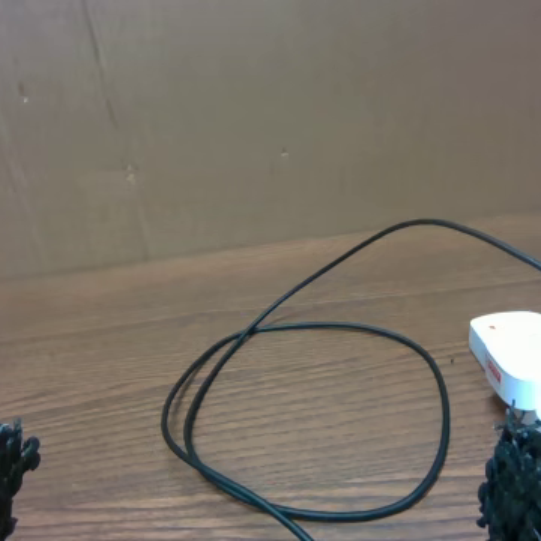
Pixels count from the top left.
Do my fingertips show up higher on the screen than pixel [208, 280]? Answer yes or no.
no
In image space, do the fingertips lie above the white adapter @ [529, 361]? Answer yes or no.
no
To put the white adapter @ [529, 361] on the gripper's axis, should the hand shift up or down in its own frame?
down
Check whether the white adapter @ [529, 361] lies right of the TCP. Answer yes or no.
yes
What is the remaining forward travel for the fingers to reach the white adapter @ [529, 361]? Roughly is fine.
approx. 17 cm
